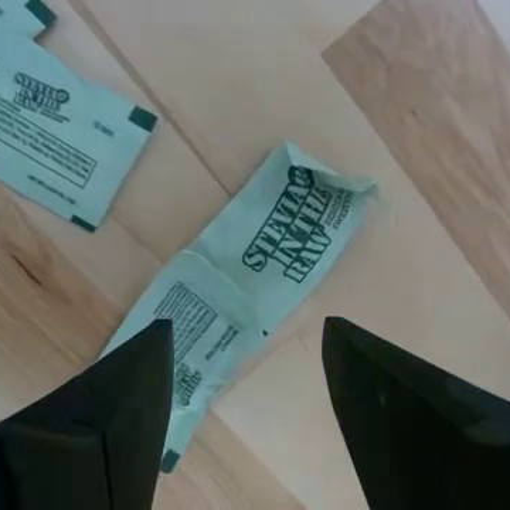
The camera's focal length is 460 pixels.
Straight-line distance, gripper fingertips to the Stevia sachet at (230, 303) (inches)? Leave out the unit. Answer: 0.7
